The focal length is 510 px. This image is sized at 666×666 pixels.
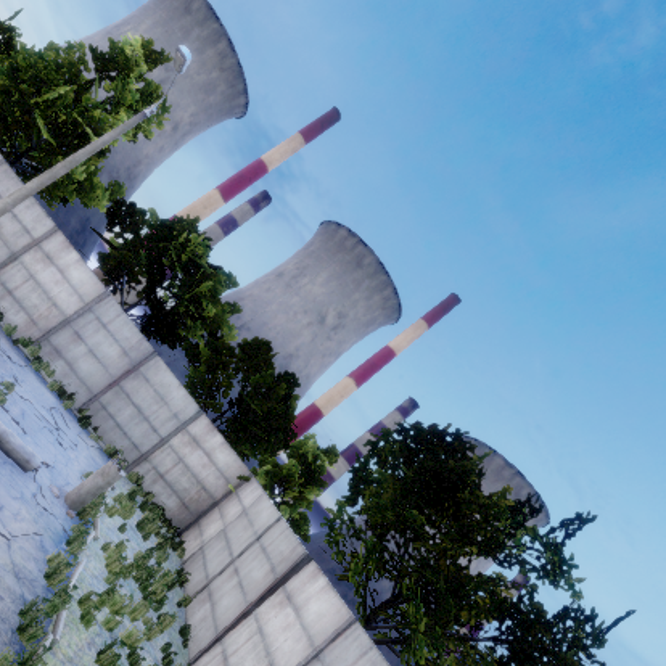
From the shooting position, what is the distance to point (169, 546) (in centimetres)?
1683

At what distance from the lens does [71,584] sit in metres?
8.54

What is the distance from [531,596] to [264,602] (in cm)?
701

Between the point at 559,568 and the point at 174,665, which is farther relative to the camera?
the point at 559,568

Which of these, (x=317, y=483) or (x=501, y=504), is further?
(x=317, y=483)

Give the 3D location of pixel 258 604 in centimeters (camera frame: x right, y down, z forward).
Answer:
(-180, 644, 1162)

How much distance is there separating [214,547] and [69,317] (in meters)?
9.93

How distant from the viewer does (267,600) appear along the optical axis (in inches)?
458

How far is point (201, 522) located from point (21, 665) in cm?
1354

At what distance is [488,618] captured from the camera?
442 inches

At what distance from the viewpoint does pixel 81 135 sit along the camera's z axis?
2073 centimetres

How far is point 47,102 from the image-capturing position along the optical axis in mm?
18892

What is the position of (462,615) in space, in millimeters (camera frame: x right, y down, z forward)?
(2803, 6258, 11271)

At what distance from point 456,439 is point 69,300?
47.3 ft

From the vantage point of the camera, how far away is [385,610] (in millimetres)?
12575

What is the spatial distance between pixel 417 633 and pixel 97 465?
1095 centimetres

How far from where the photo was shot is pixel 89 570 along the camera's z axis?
32.7 feet

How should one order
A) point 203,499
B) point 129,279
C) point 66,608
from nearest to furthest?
point 66,608 < point 203,499 < point 129,279

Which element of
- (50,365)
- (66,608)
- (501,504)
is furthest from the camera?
(50,365)

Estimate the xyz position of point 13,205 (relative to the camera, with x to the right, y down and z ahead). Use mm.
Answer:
(-10704, -4237, 16506)

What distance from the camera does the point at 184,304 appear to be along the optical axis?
2384 cm

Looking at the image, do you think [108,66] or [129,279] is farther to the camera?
[129,279]

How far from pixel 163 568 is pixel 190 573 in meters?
1.37
